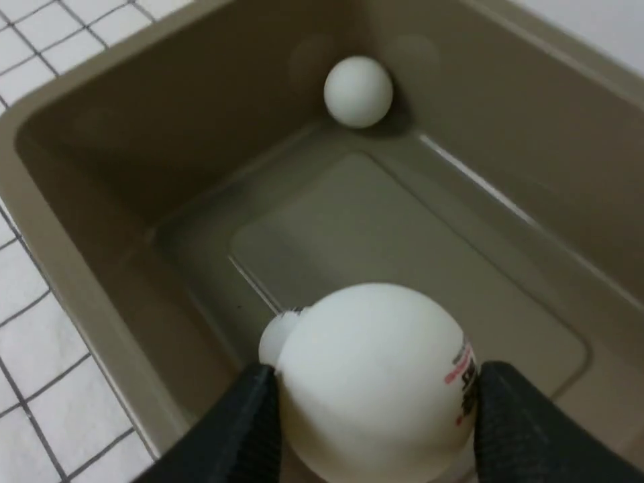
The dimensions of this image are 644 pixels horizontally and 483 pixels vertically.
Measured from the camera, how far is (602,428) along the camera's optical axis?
26.0 cm

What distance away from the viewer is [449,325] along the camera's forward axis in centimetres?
12.0

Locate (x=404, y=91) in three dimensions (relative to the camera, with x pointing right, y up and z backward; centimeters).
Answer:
(5.0, 9.1, -36.8)

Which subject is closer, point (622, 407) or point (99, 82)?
point (622, 407)

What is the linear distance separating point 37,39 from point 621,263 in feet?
1.437

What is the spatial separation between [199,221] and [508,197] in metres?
0.177

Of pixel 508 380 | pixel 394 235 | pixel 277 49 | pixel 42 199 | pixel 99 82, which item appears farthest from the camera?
pixel 277 49

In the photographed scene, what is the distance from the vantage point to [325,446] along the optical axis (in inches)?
4.30

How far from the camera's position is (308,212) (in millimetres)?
350

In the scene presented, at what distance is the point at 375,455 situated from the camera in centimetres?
10.7

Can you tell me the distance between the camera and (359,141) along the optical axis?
0.376 m

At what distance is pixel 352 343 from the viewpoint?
0.113 meters

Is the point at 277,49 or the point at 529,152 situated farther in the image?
the point at 277,49

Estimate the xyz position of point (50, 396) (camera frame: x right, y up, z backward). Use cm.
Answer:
(-13.2, -7.6, -30.6)

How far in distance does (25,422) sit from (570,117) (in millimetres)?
296

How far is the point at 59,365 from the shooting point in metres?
0.316

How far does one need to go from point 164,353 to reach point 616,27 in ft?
0.758

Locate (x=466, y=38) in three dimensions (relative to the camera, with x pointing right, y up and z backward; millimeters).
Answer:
(72, 101, -302)

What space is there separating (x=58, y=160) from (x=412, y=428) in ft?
0.830

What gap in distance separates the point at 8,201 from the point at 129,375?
108 millimetres

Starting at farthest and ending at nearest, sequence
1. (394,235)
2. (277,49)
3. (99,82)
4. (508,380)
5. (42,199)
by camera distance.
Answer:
(277,49) → (394,235) → (99,82) → (42,199) → (508,380)

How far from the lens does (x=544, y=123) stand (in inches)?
11.59

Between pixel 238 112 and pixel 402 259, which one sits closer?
pixel 402 259
